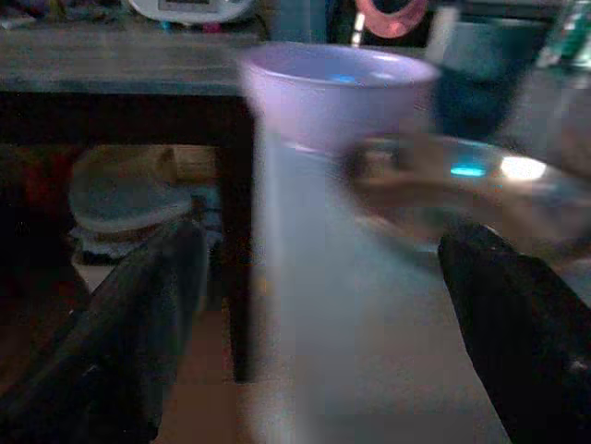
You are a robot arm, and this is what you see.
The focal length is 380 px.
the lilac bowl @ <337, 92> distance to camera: 227 mm
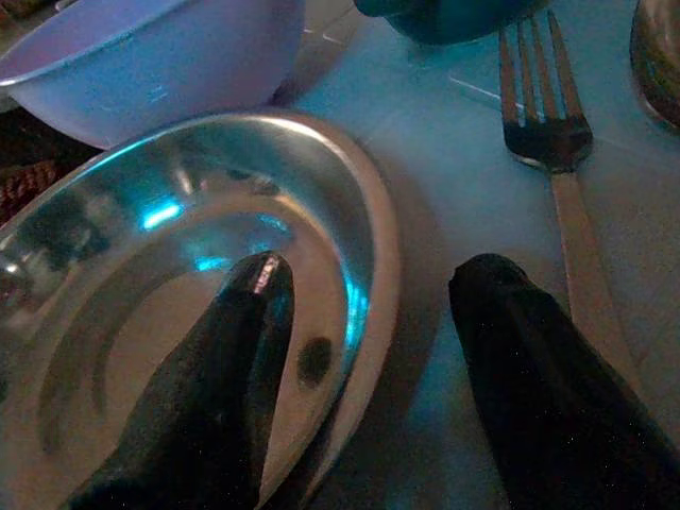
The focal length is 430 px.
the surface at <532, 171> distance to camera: 127 mm
